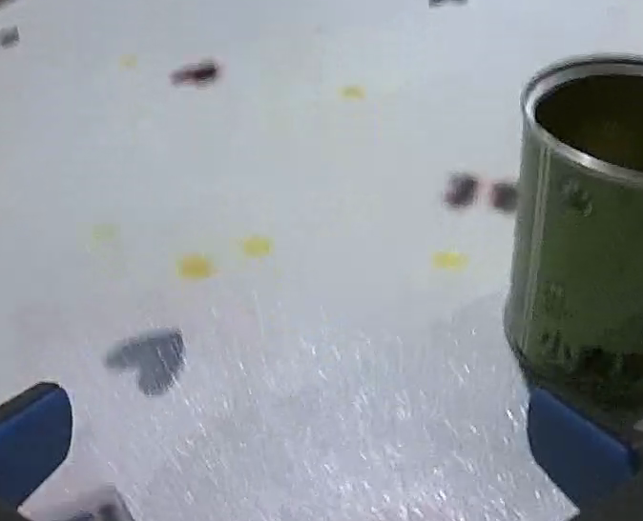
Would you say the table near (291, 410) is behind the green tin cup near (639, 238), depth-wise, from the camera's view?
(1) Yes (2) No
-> (1) Yes
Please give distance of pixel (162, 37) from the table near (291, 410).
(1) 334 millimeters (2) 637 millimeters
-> (1) 334 millimeters
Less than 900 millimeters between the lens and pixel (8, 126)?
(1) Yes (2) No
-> (1) Yes
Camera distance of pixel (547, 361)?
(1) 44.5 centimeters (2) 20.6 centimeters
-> (2) 20.6 centimeters
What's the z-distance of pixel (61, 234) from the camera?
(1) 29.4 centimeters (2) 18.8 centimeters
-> (1) 29.4 centimeters
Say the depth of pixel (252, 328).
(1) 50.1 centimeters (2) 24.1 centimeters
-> (2) 24.1 centimeters
